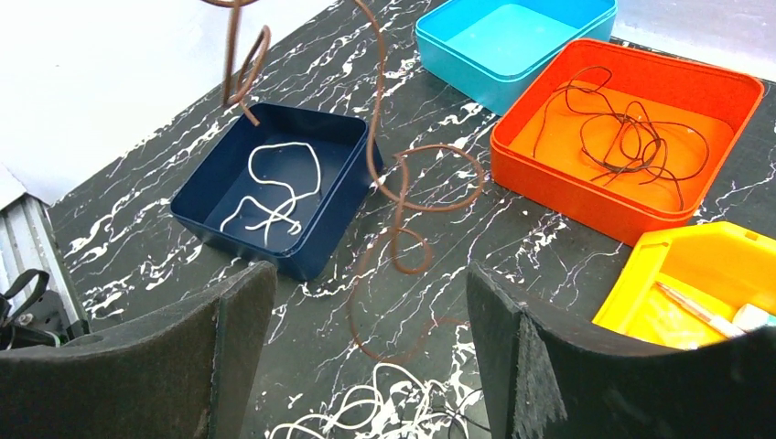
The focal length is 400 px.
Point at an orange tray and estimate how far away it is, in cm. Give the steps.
Pixel: (704, 96)
Opposite edges: (531, 86), (716, 173)
Span in pixels = √((716 - 531)² + (173 - 86)²) = 204 px
Physical span ≈ 19.5 cm
Depth = focal length × physical span / span in pixels = 400 × 19.5 / 204 = 38.2 cm
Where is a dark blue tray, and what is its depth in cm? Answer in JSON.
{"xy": [206, 201], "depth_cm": 48.8}
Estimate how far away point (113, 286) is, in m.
0.47
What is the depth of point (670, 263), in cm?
32.1
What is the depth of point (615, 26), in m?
0.52
